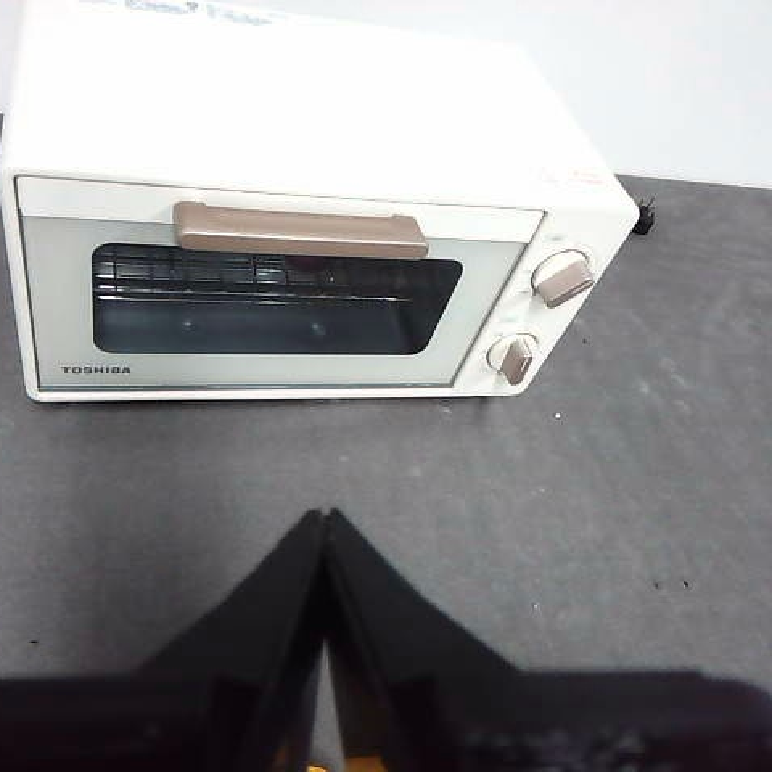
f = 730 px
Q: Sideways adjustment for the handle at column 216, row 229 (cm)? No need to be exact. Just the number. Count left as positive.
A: 5
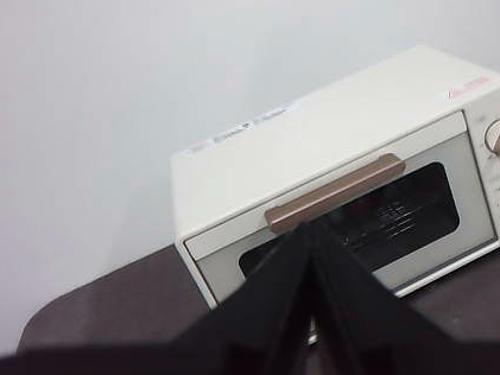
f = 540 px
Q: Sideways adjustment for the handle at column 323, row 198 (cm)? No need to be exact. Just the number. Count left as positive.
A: -1
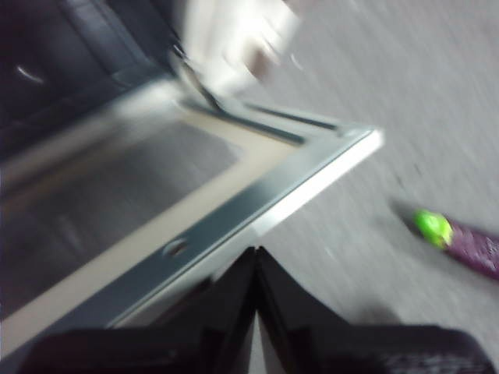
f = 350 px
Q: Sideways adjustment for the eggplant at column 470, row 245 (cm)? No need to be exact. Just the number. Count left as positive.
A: -20
